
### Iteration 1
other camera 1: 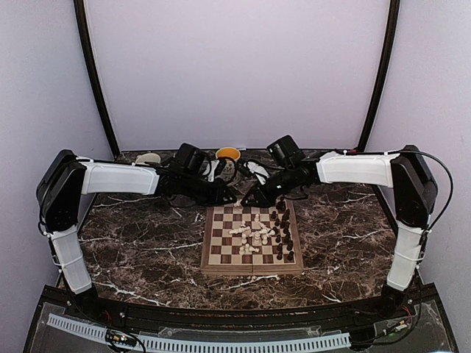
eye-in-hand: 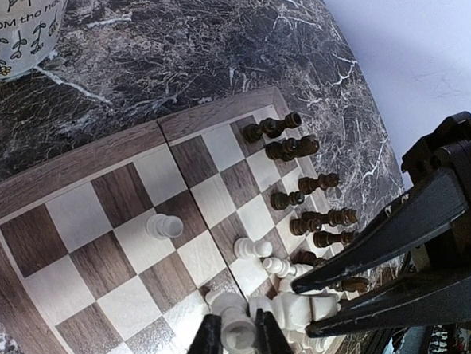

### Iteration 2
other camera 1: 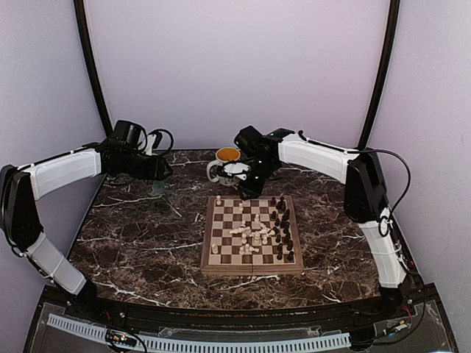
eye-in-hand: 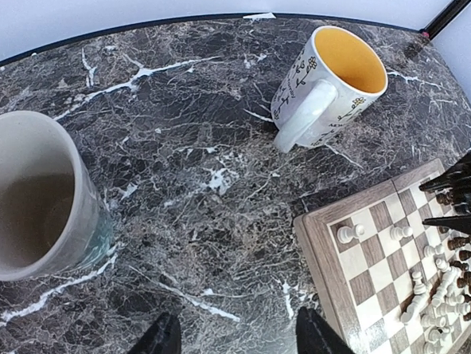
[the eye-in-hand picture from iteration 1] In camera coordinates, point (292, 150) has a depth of 220 mm.
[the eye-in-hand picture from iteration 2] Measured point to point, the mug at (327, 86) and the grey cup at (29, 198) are 268 mm apart.
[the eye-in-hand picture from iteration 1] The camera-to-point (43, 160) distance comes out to 146 mm.
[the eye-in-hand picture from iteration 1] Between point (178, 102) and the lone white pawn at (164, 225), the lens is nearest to the lone white pawn at (164, 225).
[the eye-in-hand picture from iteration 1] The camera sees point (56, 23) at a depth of 126 mm.
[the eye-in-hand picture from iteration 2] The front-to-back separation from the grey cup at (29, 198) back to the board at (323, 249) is 74 mm.
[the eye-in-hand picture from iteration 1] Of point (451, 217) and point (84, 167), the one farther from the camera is point (84, 167).
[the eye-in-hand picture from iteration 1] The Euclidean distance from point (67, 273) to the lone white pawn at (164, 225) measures 62 mm.
